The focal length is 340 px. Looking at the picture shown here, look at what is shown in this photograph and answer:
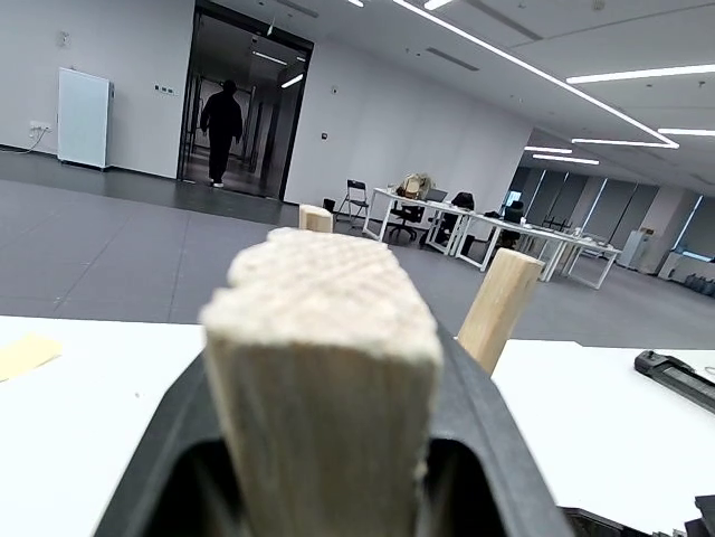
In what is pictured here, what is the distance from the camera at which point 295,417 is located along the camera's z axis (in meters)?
0.05

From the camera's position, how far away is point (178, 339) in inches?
17.36

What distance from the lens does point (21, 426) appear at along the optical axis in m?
0.27

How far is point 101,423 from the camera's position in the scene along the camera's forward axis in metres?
0.30

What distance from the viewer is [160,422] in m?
0.06

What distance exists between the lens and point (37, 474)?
0.24 m

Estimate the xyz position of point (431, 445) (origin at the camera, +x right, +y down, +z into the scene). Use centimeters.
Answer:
(1.3, 2.7, 5.4)

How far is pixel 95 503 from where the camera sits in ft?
0.78

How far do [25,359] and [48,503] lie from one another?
0.18m

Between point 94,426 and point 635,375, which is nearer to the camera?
point 94,426

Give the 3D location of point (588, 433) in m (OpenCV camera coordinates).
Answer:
(0.338, 0.220, 0.478)

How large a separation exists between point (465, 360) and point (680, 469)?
0.62 metres

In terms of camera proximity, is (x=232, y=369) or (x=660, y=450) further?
(x=660, y=450)

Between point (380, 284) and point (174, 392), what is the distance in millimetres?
42

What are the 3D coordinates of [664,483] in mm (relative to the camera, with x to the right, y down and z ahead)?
(390, 255, 414)

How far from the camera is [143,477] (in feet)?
0.16

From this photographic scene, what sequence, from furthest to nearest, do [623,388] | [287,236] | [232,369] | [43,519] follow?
[623,388] > [43,519] > [287,236] > [232,369]

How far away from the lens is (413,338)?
0.05 meters

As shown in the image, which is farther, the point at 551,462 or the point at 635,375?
the point at 635,375

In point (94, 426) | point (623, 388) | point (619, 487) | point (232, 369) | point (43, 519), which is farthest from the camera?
point (623, 388)

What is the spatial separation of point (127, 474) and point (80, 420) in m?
0.33

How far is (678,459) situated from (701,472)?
27 millimetres

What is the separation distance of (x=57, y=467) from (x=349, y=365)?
326 mm
